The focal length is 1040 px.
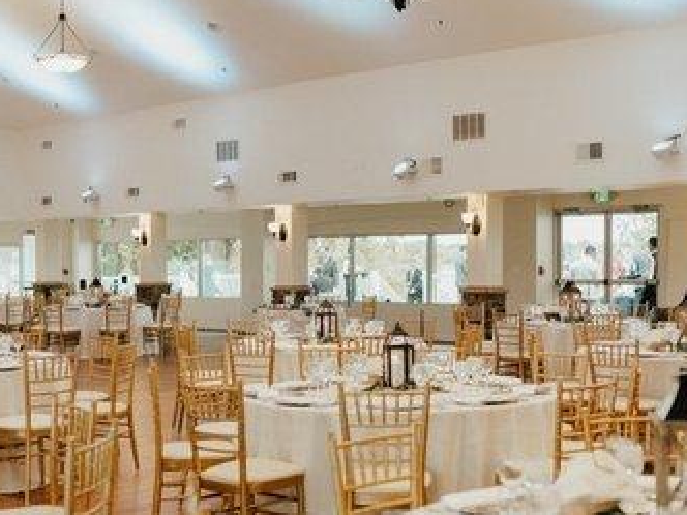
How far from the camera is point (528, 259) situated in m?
18.1

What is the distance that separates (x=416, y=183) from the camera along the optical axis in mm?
15569

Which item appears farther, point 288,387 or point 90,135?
point 90,135

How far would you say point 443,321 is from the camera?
19.4 metres

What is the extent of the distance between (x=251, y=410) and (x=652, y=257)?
1283 cm

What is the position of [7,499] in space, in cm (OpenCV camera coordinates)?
(-228, 164, 704)

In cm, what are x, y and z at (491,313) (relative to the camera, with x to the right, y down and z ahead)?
(216, 82, 1516)

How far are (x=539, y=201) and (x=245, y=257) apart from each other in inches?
268

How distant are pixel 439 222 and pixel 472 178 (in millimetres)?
4529

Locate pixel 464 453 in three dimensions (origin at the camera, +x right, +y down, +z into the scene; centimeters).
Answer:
(64, 103, 545)

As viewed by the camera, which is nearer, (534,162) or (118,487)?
(118,487)

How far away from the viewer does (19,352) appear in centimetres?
862

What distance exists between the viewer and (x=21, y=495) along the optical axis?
23.4 ft

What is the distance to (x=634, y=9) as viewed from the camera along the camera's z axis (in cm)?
1255

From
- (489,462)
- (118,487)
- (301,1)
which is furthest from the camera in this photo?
(301,1)

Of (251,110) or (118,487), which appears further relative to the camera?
(251,110)

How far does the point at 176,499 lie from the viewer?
676 cm

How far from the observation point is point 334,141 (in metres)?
16.6

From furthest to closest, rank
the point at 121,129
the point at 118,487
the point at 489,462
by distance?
the point at 121,129 > the point at 118,487 > the point at 489,462

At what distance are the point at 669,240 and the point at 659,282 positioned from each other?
70cm

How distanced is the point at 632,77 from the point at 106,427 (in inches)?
331

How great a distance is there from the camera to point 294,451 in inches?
220

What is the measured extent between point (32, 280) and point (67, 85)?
29.6 feet
